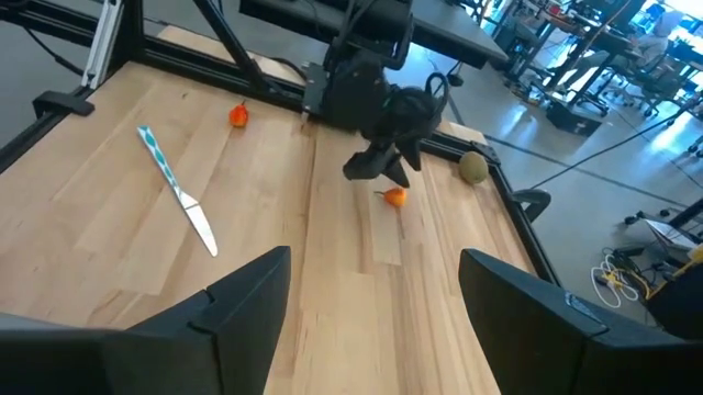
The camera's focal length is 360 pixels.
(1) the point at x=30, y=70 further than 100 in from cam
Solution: No.
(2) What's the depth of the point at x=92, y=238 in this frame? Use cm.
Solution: I'd say 36.2 cm.
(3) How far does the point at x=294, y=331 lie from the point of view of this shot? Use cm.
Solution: It's 36.8 cm away.
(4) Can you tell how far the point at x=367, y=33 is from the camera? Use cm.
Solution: Around 42.0 cm.
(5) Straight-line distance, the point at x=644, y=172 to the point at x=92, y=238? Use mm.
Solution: It's about 4961 mm.
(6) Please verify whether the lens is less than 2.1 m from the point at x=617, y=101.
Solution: No.
